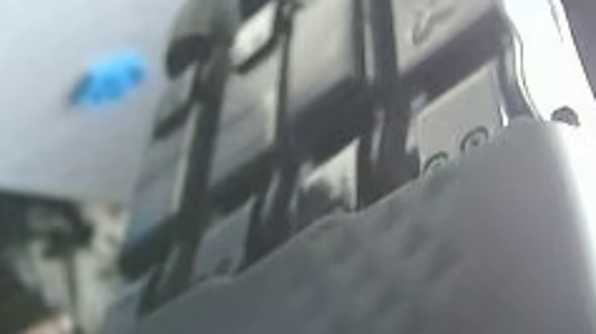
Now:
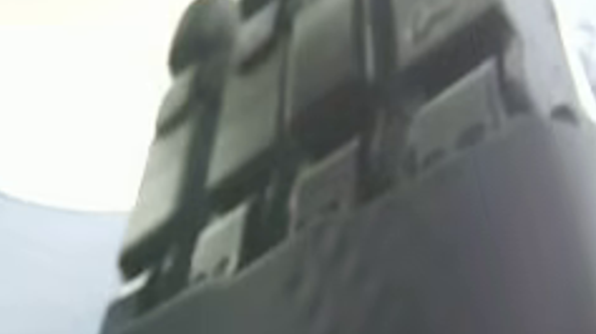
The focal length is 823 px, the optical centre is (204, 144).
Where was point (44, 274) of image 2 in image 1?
out of view
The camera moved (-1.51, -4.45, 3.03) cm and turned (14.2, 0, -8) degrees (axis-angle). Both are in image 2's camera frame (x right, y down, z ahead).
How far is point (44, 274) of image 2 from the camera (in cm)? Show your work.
In image 1: out of view, so can't triangulate
Depth ≈ 38.2 cm
